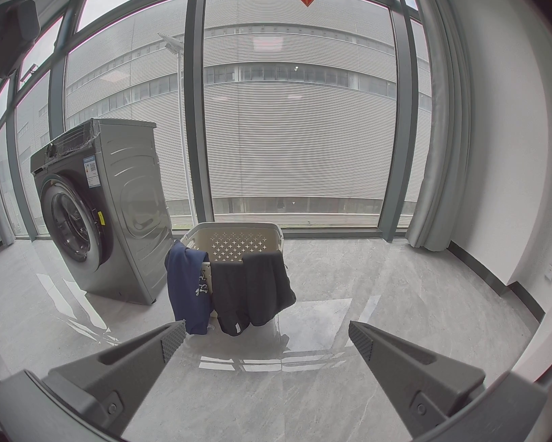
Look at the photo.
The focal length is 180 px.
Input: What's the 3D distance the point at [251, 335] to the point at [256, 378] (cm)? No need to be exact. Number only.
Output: 17
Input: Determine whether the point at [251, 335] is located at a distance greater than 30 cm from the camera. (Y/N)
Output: Y
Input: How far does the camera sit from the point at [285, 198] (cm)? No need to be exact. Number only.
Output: 133
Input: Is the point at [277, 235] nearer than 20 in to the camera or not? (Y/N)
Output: N
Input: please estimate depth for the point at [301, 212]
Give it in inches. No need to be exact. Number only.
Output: 55
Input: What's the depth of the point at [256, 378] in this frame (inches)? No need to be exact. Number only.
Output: 18
